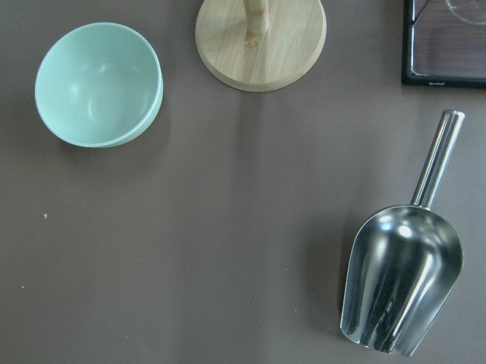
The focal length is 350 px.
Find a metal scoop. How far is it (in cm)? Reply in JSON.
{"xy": [403, 284], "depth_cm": 33.6}
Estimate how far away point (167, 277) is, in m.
0.378
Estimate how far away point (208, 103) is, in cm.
40.2
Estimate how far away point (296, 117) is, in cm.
39.0
